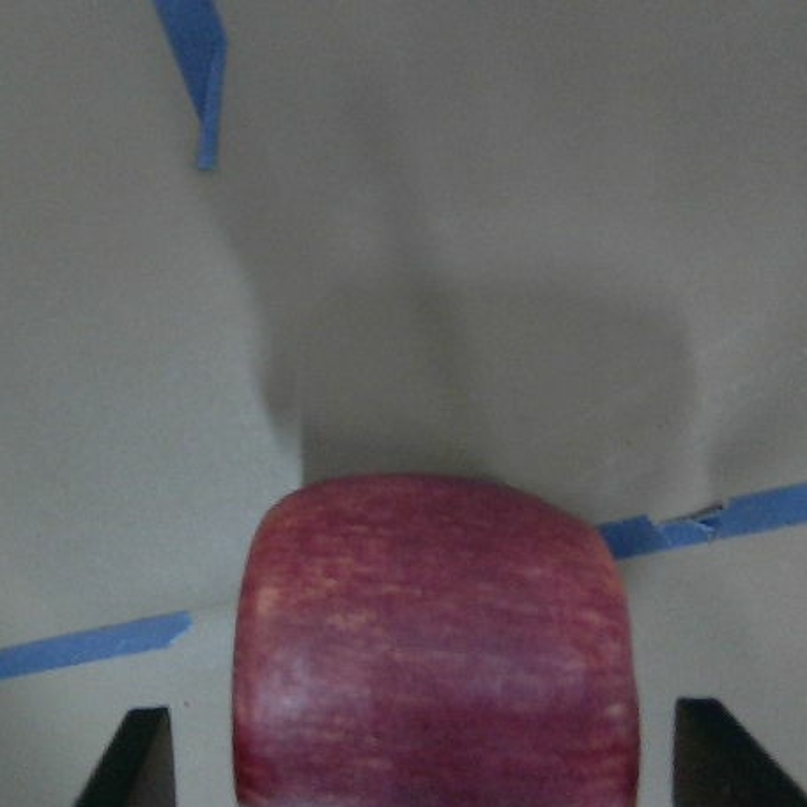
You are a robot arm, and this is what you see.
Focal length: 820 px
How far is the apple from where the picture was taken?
124 millimetres
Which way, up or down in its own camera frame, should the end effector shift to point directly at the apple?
up
